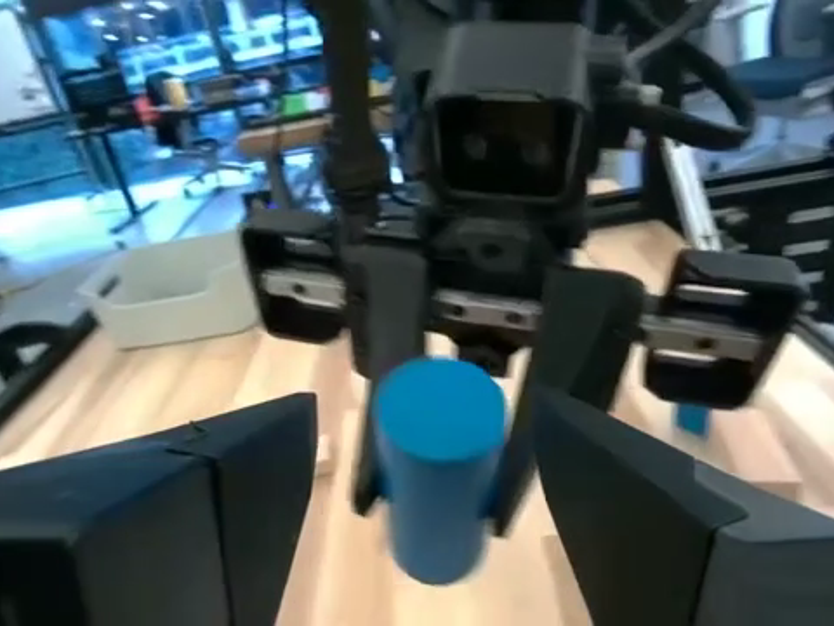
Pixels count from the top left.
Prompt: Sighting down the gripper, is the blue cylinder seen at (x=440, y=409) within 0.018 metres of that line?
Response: Yes.

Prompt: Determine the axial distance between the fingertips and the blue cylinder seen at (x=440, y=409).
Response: 1.3 centimetres.

